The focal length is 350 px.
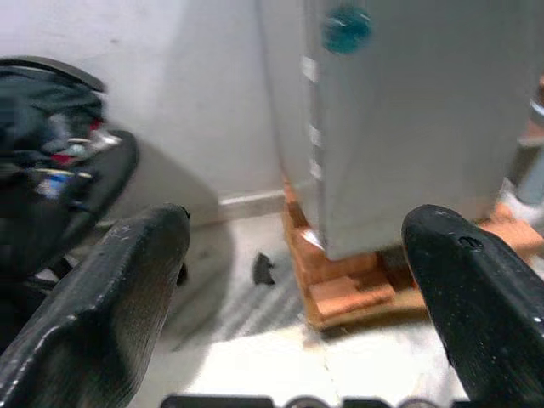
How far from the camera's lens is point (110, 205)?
2.544ft

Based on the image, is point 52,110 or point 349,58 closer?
point 349,58

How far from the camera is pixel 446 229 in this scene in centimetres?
8.1

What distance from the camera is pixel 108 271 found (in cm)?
6.4

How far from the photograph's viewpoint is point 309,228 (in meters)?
0.902

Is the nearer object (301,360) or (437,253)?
(437,253)

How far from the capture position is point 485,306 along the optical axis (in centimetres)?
6.6

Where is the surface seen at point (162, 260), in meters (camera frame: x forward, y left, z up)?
(0.080, 0.026, -0.013)

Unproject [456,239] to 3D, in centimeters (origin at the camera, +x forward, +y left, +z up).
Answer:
(7.6, -4.0, -0.8)

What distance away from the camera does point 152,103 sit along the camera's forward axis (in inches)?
39.03

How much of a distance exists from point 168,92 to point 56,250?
55.2 centimetres

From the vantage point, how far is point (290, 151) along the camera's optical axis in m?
0.915

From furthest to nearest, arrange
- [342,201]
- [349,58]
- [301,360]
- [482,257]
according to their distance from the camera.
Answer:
[301,360] > [342,201] > [349,58] > [482,257]

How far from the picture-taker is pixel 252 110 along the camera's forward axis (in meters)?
1.043

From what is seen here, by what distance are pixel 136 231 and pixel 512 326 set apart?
7.5cm

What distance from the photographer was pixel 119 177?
803 millimetres

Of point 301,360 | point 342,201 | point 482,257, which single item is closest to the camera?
point 482,257

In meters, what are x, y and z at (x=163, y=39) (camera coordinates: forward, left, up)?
(0.901, 0.293, 0.434)

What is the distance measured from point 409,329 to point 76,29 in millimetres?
1143

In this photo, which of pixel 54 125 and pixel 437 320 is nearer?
pixel 437 320

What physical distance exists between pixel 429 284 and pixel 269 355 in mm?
860

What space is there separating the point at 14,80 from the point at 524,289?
0.979 meters

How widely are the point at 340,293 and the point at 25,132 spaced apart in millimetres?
812
